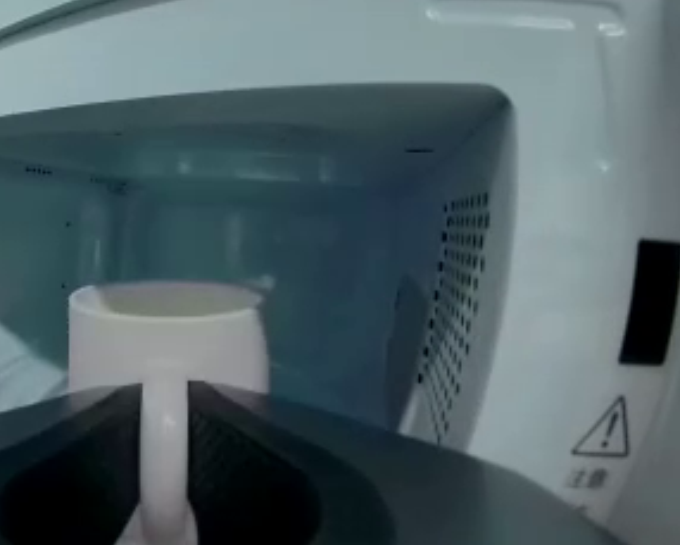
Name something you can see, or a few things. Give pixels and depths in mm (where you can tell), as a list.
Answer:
- loop handle (165, 474): 90 mm
- triangular warning label (600, 429)

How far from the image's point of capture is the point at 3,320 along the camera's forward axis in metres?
0.20

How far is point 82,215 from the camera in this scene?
285 mm

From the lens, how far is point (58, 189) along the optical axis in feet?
0.81

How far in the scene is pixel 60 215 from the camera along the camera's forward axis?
256 millimetres
